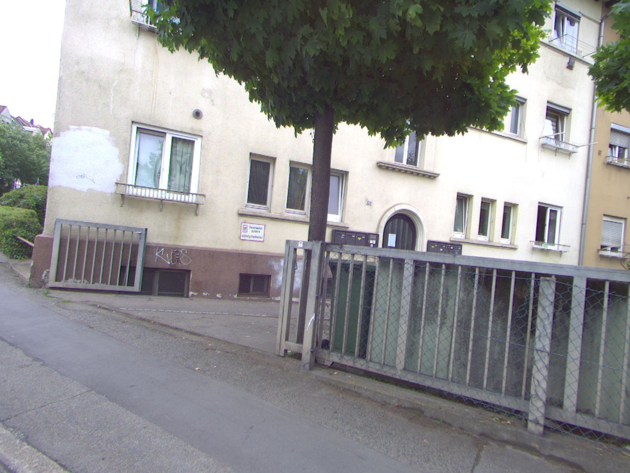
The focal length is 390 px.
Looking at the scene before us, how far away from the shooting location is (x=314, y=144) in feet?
13.7

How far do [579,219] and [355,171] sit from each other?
8027 mm

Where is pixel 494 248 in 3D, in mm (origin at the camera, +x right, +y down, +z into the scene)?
(5017, 325, 10536)

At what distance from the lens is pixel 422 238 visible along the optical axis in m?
9.64

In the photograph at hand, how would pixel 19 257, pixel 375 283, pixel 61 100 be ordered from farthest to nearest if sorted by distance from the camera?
pixel 19 257
pixel 61 100
pixel 375 283

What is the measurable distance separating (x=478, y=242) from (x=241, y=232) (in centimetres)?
630

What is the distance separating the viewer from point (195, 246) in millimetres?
7731

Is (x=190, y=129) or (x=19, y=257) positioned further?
(x=19, y=257)

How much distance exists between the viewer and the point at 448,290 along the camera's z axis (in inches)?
129

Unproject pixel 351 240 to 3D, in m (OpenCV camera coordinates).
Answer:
(0.84, 0.08, 8.78)

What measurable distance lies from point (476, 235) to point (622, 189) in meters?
6.53

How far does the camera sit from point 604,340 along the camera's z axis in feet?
8.57

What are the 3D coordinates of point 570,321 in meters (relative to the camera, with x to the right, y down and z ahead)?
(1.93, 0.61, 2.79)

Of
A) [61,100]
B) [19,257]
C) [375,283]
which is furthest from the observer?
[19,257]

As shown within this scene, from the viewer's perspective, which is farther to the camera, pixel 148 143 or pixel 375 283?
pixel 148 143

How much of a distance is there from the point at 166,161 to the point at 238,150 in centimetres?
137

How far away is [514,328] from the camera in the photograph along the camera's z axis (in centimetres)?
297

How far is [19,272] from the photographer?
7192 millimetres

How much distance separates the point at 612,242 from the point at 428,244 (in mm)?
7726

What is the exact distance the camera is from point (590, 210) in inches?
472

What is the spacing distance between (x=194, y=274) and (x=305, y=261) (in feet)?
13.9

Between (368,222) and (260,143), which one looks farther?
(368,222)

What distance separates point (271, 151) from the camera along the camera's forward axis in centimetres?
825
